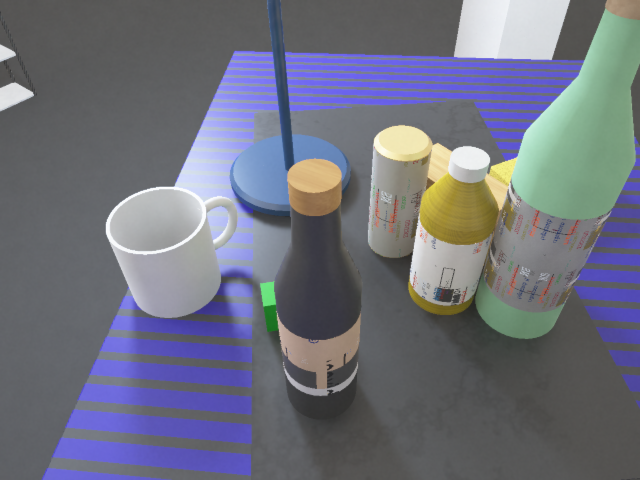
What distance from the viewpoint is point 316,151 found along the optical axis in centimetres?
66.7

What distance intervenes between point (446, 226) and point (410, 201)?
7.7cm

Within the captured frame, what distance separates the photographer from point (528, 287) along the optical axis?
0.441 meters

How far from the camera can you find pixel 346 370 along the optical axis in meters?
0.396

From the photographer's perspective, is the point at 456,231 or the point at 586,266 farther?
the point at 586,266

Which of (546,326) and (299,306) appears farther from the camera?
(546,326)

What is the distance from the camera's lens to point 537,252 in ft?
1.355

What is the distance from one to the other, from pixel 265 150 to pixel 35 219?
122.8cm

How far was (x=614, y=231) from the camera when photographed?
585mm

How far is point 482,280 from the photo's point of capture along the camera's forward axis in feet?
1.621

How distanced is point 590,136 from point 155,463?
39.5cm

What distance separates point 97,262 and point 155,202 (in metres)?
1.068

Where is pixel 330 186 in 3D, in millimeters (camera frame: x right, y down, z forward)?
(6, -29, 287)

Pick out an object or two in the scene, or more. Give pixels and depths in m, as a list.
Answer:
- can (397, 189): 0.491 m
- mug (176, 267): 0.469 m

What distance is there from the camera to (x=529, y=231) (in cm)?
40.6

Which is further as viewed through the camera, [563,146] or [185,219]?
[185,219]

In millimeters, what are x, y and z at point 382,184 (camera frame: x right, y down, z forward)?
(58, -52, 495)

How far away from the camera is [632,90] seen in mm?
2062
